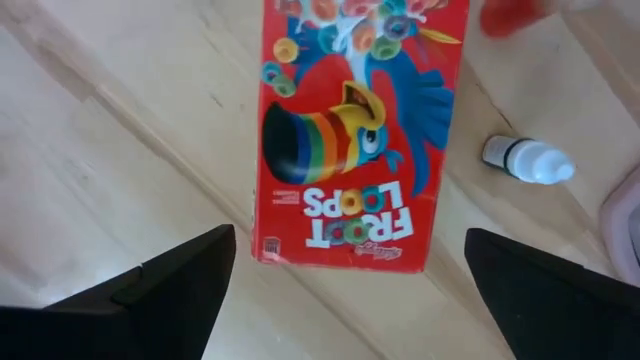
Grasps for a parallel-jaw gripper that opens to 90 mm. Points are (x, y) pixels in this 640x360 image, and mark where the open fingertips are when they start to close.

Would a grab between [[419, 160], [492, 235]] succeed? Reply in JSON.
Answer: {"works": false, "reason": "misses"}

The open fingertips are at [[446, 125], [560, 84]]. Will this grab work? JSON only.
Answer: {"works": false, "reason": "misses"}

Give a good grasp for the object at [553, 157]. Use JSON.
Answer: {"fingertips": [[495, 196], [528, 113]]}

